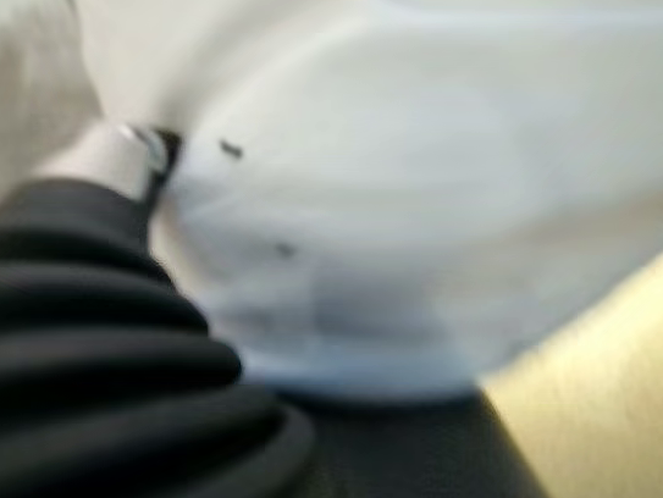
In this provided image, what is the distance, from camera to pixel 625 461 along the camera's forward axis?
0.370m

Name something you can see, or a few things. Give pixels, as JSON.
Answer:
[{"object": "sheet", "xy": [442, 199]}]

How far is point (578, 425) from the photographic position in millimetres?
384

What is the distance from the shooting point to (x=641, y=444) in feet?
1.214

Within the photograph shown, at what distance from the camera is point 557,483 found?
381 mm

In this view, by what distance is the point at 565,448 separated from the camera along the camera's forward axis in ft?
1.257
